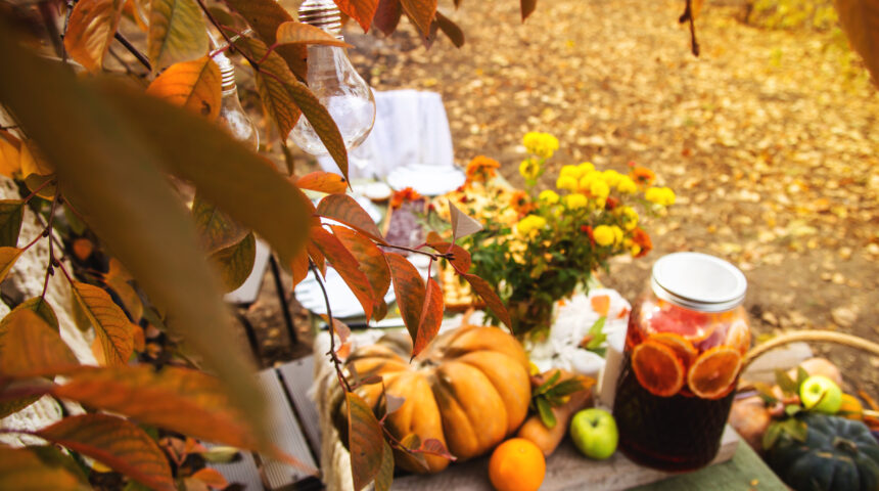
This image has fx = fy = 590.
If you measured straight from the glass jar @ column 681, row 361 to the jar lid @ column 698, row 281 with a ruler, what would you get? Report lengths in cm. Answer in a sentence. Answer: The jar lid @ column 698, row 281 lies at a distance from the glass jar @ column 681, row 361 of about 10.6 centimetres.
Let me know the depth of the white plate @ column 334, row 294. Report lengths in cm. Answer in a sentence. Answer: The z-distance from the camera to the white plate @ column 334, row 294 is 107.6 centimetres.
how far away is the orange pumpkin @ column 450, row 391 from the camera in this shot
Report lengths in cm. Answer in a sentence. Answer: The orange pumpkin @ column 450, row 391 sits 74.7 centimetres from the camera.
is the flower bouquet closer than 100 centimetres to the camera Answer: Yes
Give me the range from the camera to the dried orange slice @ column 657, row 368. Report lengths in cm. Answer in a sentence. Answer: Looking through the camera, the dried orange slice @ column 657, row 368 is about 71.1 centimetres away.
